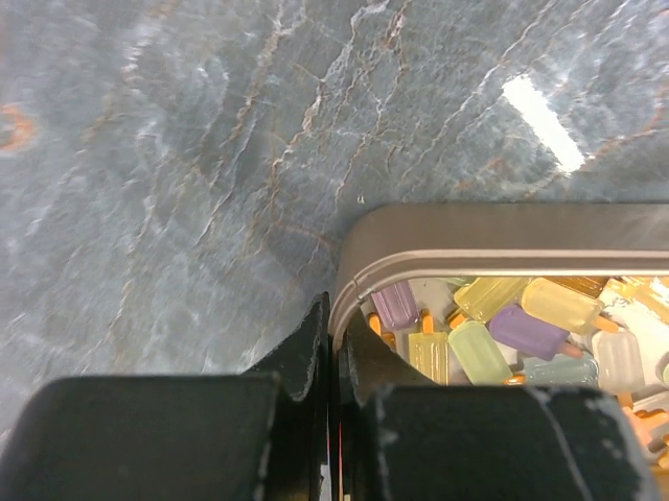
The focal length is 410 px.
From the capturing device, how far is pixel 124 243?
162 mm

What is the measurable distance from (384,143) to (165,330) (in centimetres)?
11.8

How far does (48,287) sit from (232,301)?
79mm

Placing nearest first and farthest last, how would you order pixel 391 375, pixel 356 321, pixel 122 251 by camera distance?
1. pixel 391 375
2. pixel 356 321
3. pixel 122 251

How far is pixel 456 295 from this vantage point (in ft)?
0.50

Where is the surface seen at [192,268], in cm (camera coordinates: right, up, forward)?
(-5.9, -0.7, 16.3)

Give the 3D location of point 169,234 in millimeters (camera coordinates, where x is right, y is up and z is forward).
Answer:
(-66, 7, 159)

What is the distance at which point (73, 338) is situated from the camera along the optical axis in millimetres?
177

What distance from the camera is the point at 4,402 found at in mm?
190

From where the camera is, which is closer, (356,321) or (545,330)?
(356,321)

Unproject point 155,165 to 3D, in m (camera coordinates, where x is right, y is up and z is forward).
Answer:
(-0.069, 0.032, 0.151)

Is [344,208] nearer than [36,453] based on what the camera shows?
No

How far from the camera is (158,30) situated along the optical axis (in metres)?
0.14

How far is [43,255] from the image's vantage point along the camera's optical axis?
0.543ft

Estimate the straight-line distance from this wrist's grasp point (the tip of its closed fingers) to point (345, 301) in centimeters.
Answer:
5.1

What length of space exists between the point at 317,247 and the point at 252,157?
4.1 centimetres

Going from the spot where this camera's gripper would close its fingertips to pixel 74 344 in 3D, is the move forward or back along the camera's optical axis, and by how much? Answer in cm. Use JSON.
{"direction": "forward", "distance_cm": 2.8}

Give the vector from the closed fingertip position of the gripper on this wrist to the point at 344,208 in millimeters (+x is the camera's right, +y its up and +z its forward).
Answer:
(3, 35, 2)

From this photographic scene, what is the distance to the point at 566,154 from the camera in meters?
0.14

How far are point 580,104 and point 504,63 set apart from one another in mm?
29

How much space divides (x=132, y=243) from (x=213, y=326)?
0.05m

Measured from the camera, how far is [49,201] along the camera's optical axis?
0.16 m

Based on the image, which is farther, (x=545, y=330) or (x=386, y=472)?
(x=545, y=330)

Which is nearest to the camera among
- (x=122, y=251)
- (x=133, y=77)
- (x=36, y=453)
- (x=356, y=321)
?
(x=36, y=453)

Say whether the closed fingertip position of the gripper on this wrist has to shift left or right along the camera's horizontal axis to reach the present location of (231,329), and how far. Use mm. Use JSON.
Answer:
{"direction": "left", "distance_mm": 44}

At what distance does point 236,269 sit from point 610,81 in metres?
0.15

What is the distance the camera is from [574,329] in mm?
152
